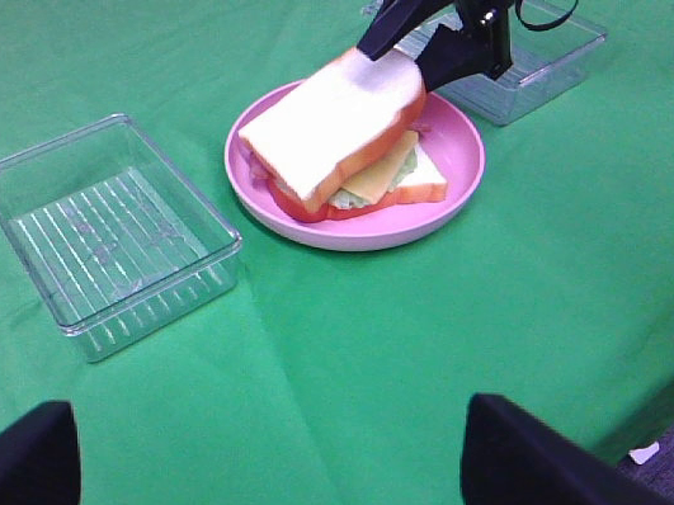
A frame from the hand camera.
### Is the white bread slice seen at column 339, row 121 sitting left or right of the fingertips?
Right, I think.

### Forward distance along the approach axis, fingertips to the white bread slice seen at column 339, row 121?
About 15.6 inches, forward only.

